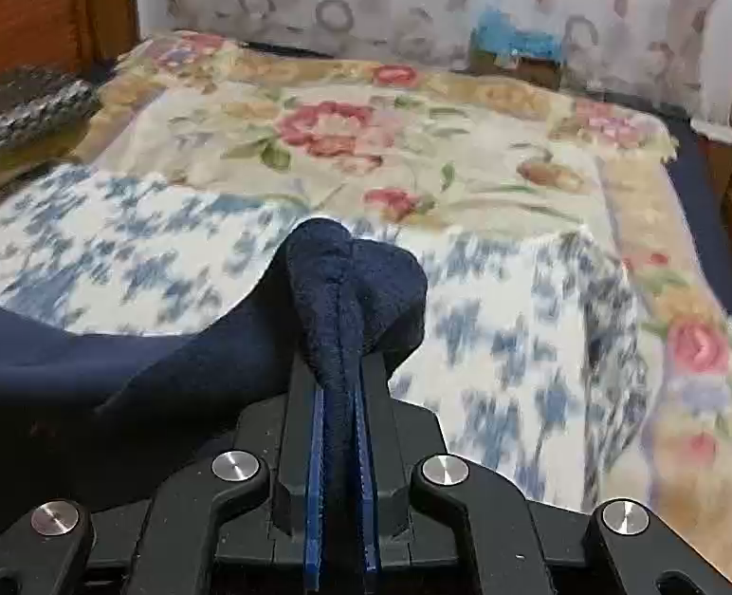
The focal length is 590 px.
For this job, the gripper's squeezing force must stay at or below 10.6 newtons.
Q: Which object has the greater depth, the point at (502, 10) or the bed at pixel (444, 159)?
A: point at (502, 10)
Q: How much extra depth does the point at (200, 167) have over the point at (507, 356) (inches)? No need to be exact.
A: 27
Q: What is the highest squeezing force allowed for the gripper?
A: The highest squeezing force allowed is 10.6 newtons.
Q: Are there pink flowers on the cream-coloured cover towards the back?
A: Yes, there are
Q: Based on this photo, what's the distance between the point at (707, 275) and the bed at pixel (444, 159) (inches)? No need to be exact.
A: 22
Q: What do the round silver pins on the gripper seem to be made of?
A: Shiny metal
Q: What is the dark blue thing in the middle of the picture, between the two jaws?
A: A piece of cloth
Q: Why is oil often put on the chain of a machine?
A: Oil cuts down friction, so the chain moves smoothly and wears out more slowly.
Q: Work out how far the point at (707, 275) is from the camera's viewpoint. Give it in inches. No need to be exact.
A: 35
